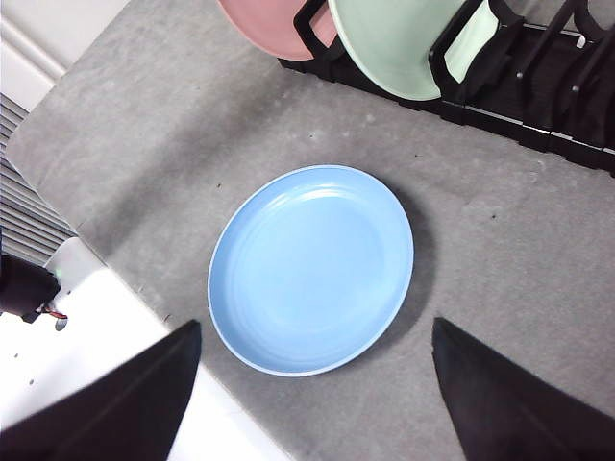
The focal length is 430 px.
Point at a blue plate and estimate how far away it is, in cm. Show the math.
Position in the image: (310, 269)
Opposite edges: (231, 351), (390, 191)
Apparent span = √((390 − 231)² + (351 − 191)²) = 226 px
True span ≈ 19.5 cm
Distance = focal length × true span ÷ apparent span = 430 × 19.5 ÷ 226 = 37.1 cm
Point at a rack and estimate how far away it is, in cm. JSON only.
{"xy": [536, 88], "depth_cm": 36.3}
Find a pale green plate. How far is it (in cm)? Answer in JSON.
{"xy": [387, 36], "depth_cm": 38.1}
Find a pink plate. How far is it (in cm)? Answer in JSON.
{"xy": [263, 19], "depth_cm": 48.4}
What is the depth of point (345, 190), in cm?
40.8
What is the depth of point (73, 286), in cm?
52.6
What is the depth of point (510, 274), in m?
0.336
